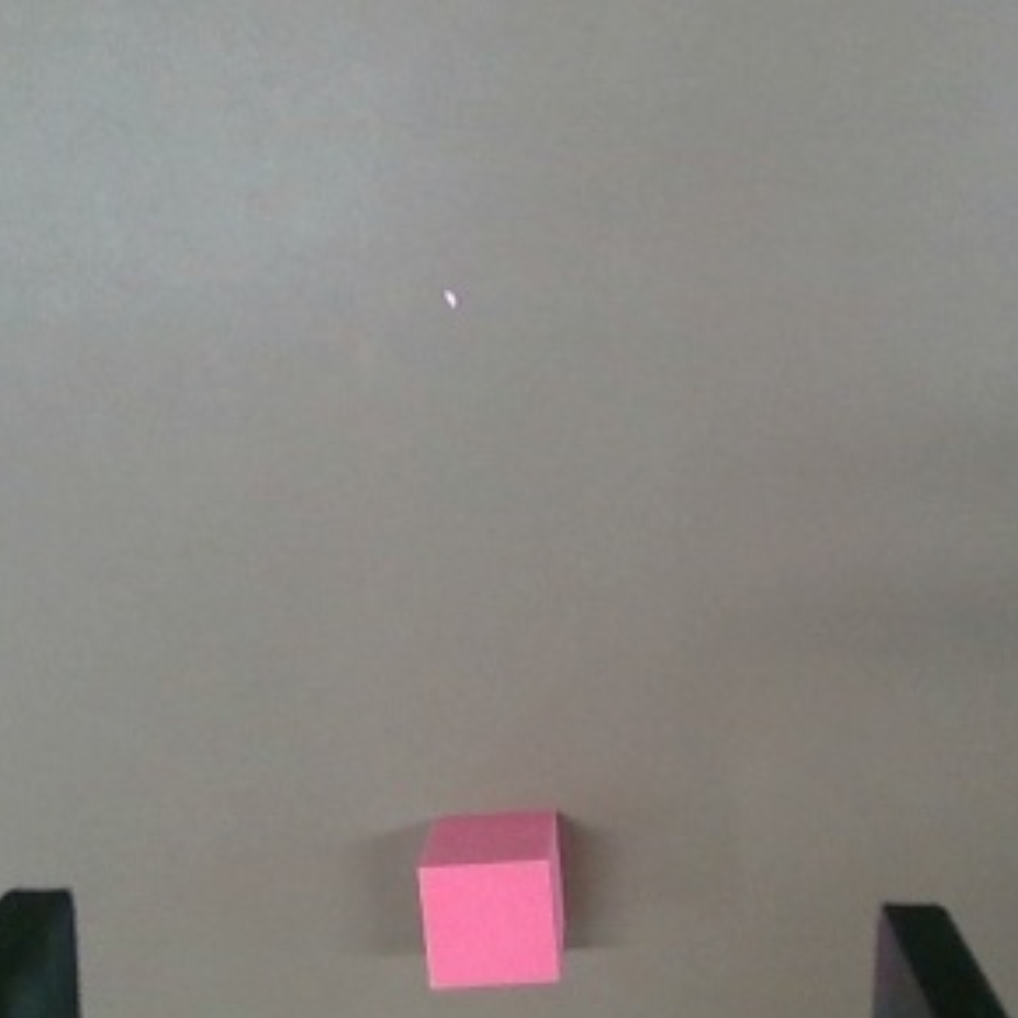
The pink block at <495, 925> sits 617 millimetres from the camera.
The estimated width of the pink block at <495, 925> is 64 millimetres.
